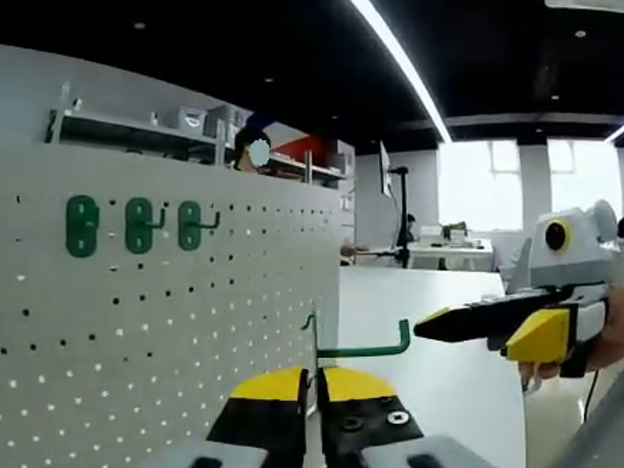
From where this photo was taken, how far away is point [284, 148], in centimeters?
430.0 cm.
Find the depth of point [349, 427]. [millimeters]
65 mm.
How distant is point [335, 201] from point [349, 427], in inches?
17.5 in.
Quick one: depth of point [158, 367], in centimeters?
22.6 cm.
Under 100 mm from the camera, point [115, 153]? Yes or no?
No.
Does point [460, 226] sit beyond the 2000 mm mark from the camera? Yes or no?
Yes.
